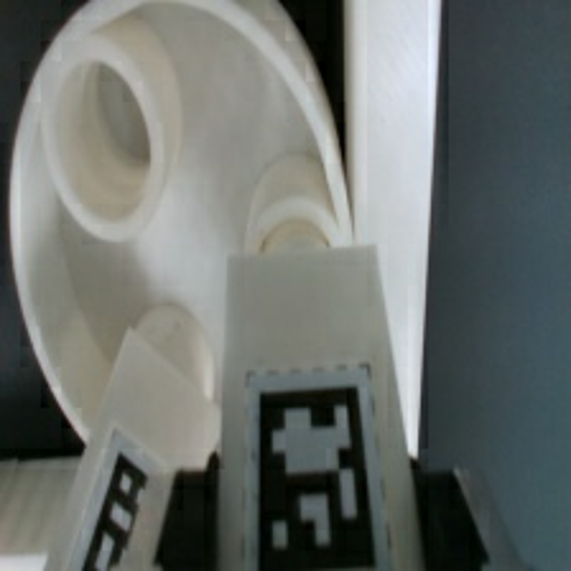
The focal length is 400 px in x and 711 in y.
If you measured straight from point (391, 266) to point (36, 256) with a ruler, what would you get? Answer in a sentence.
Measured in 3D, the distance from point (391, 266) to point (36, 256) is 4.2 inches.
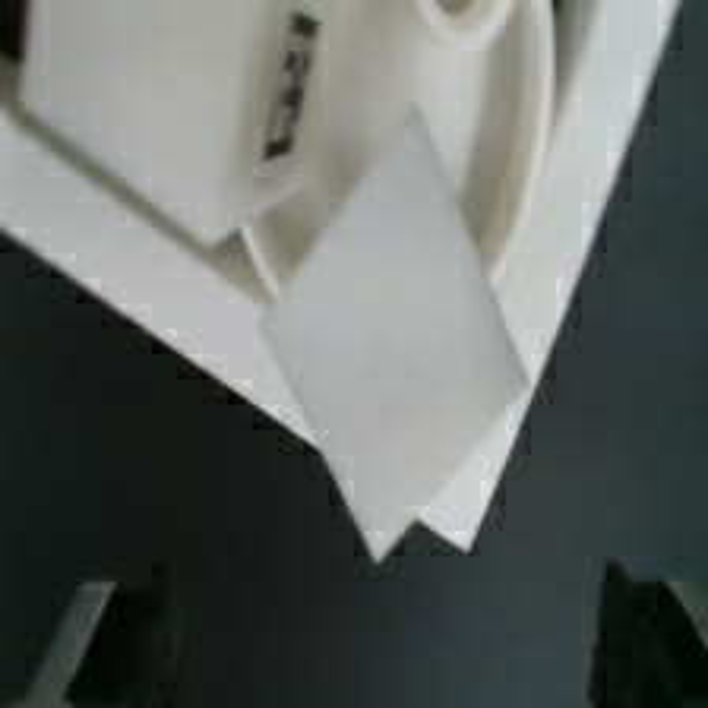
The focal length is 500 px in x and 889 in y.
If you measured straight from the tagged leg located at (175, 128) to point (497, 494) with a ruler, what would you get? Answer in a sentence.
Measured in 3D, the distance from the tagged leg located at (175, 128) to point (497, 494) is 6.5 inches.
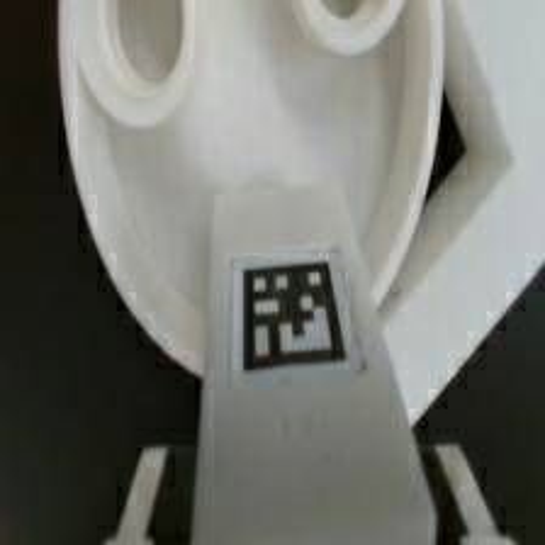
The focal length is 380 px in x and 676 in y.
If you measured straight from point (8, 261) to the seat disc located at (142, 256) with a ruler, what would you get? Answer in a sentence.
Measured in 3D, the distance from point (8, 261) to the seat disc located at (142, 256) is 2.3 inches.
